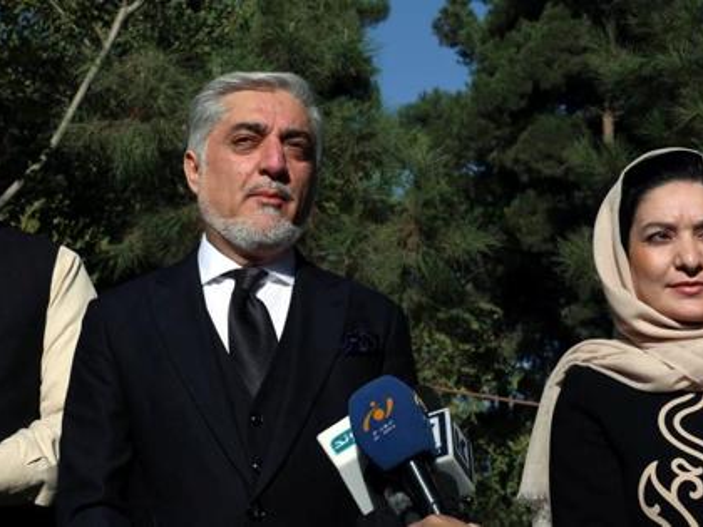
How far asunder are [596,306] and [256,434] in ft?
31.8

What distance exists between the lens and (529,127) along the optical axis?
20.3 m

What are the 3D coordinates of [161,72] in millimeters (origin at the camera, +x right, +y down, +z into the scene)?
(-1081, -1086, 8694)

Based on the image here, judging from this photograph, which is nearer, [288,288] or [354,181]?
[288,288]

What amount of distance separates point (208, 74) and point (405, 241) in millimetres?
1513

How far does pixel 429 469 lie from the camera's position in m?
2.87

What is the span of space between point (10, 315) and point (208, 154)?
659mm

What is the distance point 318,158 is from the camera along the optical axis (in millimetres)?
3729

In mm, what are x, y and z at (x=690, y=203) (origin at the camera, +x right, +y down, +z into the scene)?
(742, -132, 3399)

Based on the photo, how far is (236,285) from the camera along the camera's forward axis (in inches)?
138

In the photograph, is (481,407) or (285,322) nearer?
(285,322)

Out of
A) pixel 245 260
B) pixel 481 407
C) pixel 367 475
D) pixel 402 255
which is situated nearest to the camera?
pixel 367 475

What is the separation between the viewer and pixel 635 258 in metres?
3.43

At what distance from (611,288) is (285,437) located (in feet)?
2.61

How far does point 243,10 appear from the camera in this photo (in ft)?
34.1

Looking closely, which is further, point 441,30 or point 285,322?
point 441,30

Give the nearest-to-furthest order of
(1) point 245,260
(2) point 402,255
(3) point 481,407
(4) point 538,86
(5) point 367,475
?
(5) point 367,475 < (1) point 245,260 < (2) point 402,255 < (3) point 481,407 < (4) point 538,86

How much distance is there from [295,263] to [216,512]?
0.69 meters

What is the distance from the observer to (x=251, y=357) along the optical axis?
11.2 feet

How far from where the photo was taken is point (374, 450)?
286 centimetres

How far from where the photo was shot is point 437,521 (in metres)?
2.73

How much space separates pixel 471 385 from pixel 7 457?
10718 millimetres

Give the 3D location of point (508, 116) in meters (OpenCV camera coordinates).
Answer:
(2.11, -1.99, 20.85)
